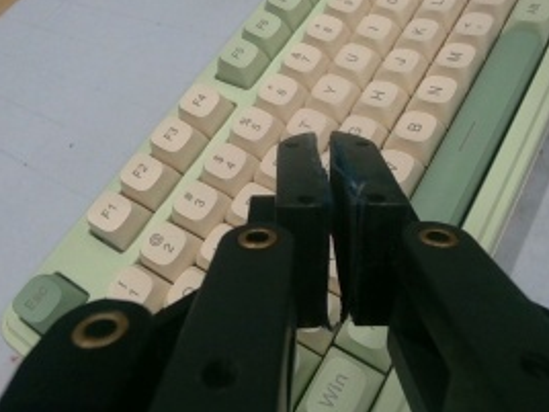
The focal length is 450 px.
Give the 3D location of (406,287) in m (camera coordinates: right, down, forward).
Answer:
(0.022, 0.014, 0.073)

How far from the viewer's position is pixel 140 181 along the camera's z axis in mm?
171

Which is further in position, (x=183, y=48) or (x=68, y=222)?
(x=183, y=48)

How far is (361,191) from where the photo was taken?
3.29 inches

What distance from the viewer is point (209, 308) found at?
62 millimetres

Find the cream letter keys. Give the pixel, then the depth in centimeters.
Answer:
(347, 85), 17.5 centimeters

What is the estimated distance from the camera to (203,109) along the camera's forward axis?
18.2cm

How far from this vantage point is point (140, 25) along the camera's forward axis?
29.6 cm

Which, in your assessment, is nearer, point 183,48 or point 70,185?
point 70,185

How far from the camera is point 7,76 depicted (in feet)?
1.011

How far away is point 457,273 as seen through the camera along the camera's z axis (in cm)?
6.5

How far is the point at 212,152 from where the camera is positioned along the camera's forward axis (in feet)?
0.563

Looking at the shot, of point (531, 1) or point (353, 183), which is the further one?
point (531, 1)

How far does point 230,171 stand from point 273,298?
10.7cm

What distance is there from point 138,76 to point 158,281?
0.160 metres

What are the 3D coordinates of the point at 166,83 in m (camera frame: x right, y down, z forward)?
(-0.061, -0.071, 0.258)

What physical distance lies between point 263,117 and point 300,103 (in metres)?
0.017

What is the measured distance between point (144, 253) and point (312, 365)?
69 mm
